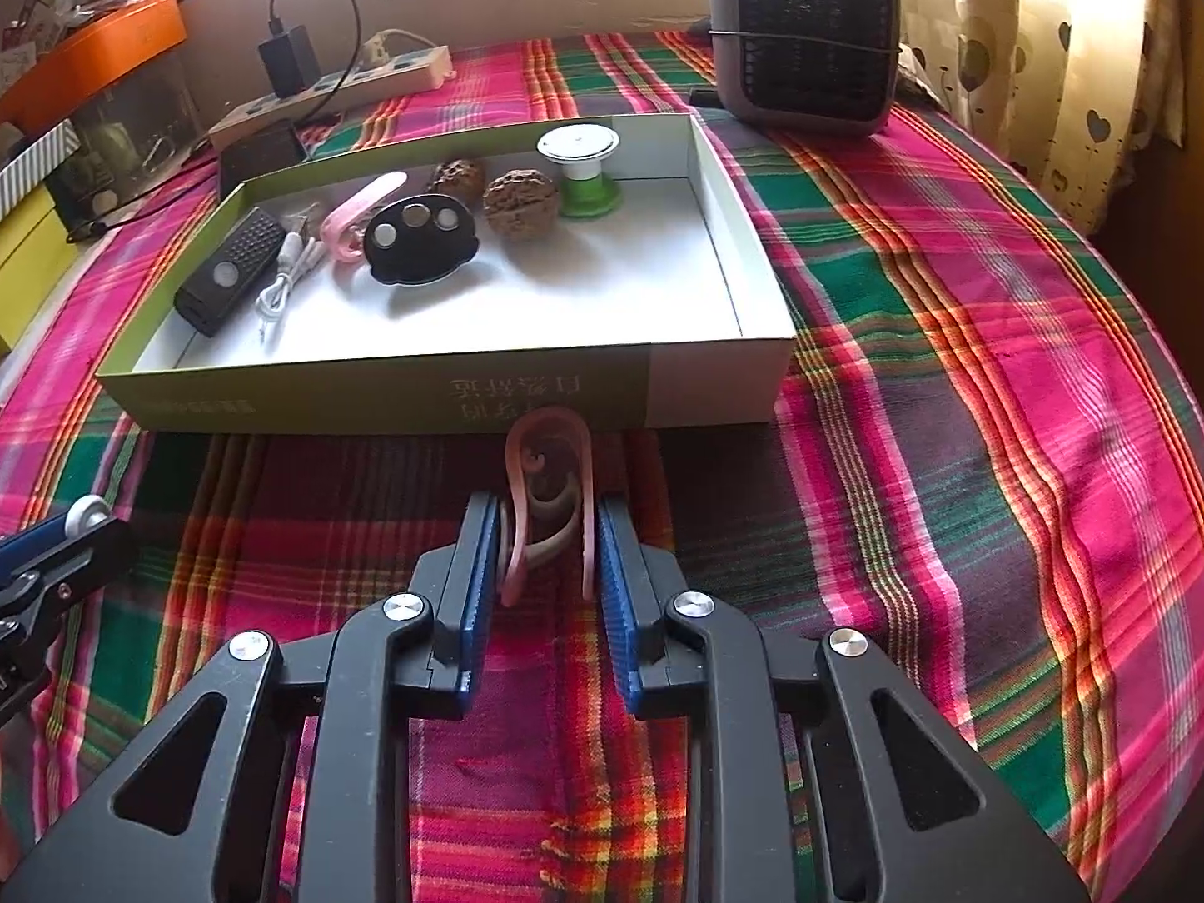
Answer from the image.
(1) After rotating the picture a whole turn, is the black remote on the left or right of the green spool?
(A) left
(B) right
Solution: (A) left
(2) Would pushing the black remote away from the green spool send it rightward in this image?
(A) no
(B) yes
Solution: (A) no
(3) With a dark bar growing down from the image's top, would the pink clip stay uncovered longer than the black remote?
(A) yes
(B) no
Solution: (A) yes
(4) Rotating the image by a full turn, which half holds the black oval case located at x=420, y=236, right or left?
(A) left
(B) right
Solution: (A) left
